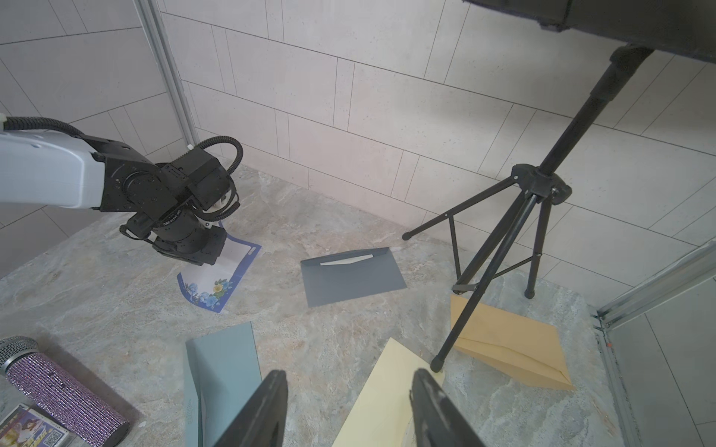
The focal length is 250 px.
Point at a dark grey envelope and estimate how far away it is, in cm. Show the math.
Position in the image: (369, 276)
Edge pixels: (304, 284), (397, 265)
Size in pixels = √((397 − 304)² + (284 − 265)²) = 95 px
Real size ≈ 22.0 cm
Depth = focal length × real size / size in pixels = 250 × 22.0 / 95 = 57.9 cm
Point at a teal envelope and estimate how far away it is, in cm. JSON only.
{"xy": [222, 373], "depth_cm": 41.2}
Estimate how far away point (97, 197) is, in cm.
27.6
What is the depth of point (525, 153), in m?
0.474
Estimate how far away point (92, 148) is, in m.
0.276
